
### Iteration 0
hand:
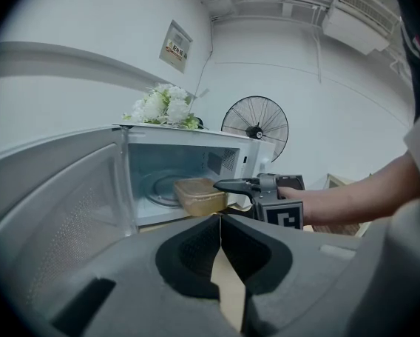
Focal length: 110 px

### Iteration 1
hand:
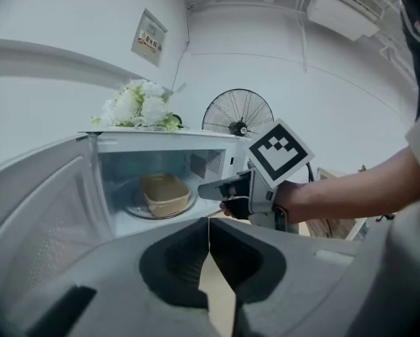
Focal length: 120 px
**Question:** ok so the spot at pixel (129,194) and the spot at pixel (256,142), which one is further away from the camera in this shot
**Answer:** the spot at pixel (129,194)

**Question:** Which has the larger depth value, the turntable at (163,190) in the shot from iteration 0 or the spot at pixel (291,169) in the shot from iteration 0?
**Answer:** the spot at pixel (291,169) in the shot from iteration 0

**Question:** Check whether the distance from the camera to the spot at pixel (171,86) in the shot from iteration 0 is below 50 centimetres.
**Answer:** yes

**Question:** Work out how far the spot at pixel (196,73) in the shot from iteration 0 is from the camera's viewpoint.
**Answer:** 134.4 centimetres

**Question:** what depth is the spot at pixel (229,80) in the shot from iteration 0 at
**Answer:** 140.3 centimetres

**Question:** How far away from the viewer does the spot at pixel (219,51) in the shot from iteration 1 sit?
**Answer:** 126.4 centimetres

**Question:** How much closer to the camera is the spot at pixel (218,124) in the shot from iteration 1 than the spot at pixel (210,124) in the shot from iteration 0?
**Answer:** 60.2 centimetres

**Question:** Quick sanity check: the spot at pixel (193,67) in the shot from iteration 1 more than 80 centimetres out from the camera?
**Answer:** yes

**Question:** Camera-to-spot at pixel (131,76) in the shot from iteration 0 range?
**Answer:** 75.8 centimetres

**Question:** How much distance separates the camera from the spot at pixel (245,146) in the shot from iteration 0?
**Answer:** 33.0 centimetres

